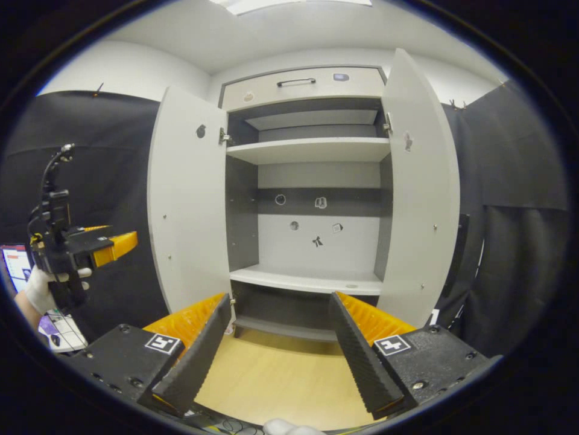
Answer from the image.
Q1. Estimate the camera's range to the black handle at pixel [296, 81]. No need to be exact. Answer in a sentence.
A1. The image puts the black handle at pixel [296, 81] at a depth of 0.45 m.

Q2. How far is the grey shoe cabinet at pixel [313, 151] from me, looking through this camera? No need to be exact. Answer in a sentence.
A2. The estimated depth of the grey shoe cabinet at pixel [313, 151] from the camera is 0.57 m.

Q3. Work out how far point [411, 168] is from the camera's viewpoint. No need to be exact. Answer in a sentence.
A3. From the viewpoint of this photo, point [411, 168] is 0.29 m away.

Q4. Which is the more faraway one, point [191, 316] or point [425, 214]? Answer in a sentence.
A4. Of point [191, 316] and point [425, 214], the more remote from the camera is point [425, 214].

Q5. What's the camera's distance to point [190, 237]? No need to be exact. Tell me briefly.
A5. Looking through the camera, point [190, 237] is about 0.41 m away.

